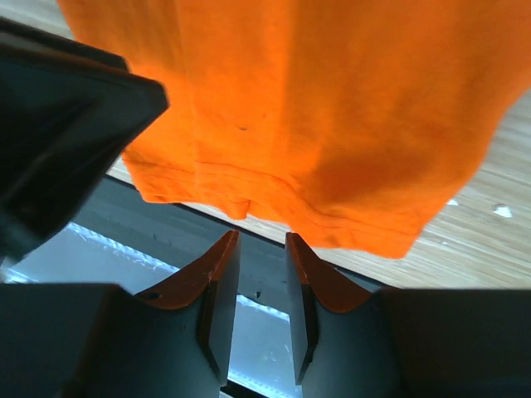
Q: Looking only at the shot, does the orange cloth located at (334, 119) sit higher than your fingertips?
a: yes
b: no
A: a: yes
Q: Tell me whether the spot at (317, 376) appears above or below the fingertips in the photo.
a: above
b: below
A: b: below
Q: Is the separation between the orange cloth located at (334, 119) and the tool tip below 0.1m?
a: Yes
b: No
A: a: Yes
